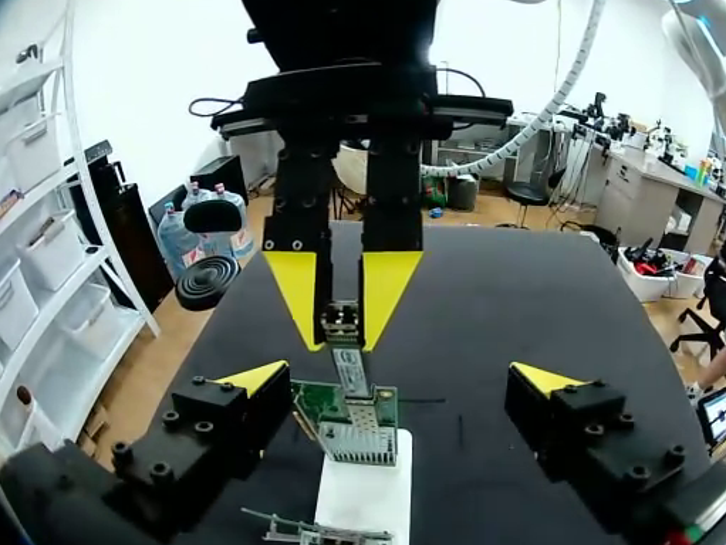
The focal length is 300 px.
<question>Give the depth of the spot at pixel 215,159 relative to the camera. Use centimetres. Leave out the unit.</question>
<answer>235.0</answer>
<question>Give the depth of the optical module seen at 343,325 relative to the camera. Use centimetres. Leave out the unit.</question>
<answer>12.1</answer>
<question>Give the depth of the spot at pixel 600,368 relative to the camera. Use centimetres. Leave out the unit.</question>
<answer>27.4</answer>
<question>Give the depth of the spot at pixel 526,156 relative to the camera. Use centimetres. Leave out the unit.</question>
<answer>231.9</answer>
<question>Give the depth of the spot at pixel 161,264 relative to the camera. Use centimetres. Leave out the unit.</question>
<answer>156.2</answer>
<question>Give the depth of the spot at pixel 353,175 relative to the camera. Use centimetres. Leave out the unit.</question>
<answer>171.4</answer>
